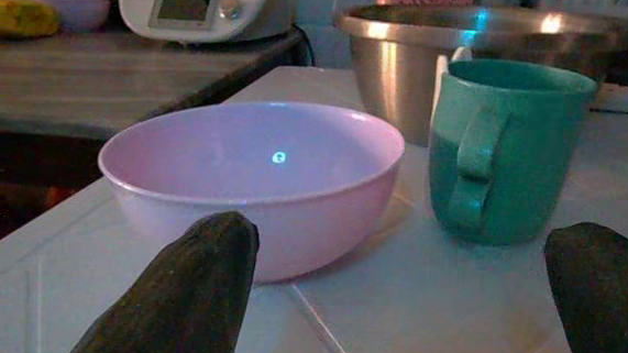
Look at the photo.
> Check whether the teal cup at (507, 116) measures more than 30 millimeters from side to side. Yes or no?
yes
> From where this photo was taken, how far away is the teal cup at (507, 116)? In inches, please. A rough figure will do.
~8 inches
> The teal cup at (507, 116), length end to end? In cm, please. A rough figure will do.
~11 centimeters
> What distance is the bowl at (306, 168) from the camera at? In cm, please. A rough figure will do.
~27 centimeters
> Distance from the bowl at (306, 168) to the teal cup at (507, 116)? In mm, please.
~120 millimeters
